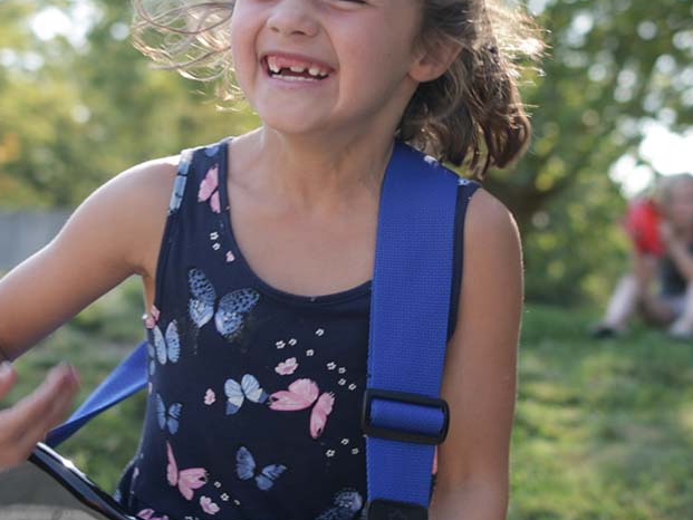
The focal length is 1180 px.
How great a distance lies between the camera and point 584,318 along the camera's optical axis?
9.97 metres

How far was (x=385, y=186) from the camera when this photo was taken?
77.2 inches

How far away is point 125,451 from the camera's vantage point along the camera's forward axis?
4.55 metres

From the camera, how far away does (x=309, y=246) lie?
1986mm

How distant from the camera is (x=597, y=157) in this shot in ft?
33.2

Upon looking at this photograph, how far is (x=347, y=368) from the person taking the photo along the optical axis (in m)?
1.91

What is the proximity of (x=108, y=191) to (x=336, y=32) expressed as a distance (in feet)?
1.63

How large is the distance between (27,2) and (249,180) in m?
30.5

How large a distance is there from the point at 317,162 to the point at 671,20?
294 inches

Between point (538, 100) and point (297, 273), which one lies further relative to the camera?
point (538, 100)

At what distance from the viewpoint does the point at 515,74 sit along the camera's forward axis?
2308 mm

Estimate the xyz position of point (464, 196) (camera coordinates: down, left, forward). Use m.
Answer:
(-0.10, -0.20, 1.94)

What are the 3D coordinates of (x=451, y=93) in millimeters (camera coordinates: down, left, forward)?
(-309, -195, 2183)

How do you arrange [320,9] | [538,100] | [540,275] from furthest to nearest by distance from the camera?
[540,275], [538,100], [320,9]

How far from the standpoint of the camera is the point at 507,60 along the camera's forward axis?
7.47 ft

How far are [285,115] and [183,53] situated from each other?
0.59 metres

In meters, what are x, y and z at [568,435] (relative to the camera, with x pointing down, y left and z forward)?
(0.81, -1.02, 5.41)

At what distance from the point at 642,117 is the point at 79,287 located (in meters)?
7.70

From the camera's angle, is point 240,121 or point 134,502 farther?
point 240,121

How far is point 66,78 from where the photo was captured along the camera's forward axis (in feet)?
106

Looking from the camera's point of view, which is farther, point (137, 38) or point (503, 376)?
point (137, 38)

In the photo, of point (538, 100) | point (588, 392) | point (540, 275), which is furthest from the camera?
point (540, 275)

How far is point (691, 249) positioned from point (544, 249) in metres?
8.10
